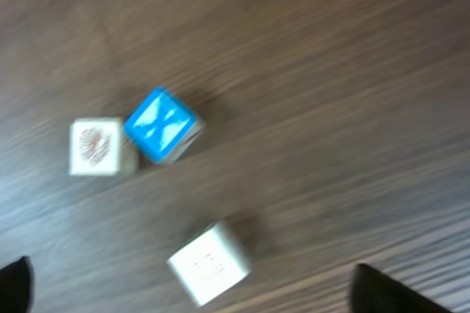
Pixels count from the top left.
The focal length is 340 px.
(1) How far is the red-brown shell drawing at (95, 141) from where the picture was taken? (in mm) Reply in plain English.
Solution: From the lens, the red-brown shell drawing at (95, 141) is about 190 mm away.
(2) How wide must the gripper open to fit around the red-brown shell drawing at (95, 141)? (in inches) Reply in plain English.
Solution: Edge to edge, the red-brown shell drawing at (95, 141) spans 0.7 in.
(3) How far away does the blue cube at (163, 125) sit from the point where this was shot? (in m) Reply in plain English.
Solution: The depth of the blue cube at (163, 125) is 0.182 m.
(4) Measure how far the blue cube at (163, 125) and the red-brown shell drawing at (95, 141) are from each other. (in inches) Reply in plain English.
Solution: The blue cube at (163, 125) and the red-brown shell drawing at (95, 141) are 1.6 in apart.
